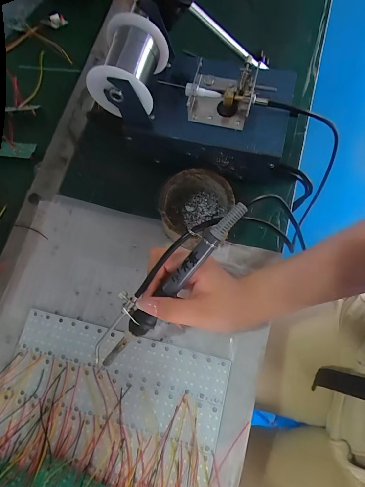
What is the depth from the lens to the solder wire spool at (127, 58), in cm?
28.8
